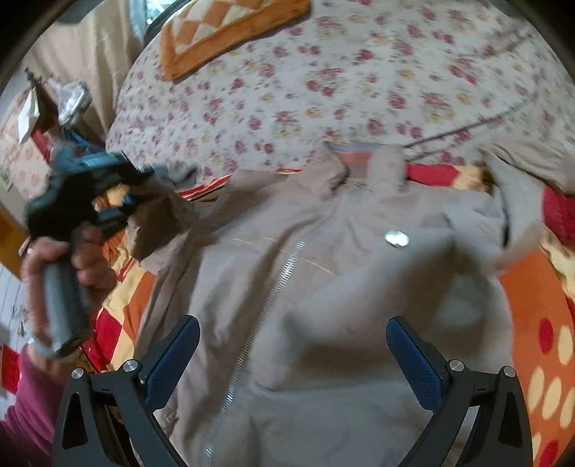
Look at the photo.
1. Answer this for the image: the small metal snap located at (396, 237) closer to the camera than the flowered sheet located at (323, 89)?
yep
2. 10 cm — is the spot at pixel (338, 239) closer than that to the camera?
nope
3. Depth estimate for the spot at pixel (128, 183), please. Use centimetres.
17.5 cm
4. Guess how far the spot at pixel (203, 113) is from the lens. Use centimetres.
40.5 cm
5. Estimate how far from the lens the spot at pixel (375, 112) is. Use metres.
0.272 m
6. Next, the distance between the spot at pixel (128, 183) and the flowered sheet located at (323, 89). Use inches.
12.6 in
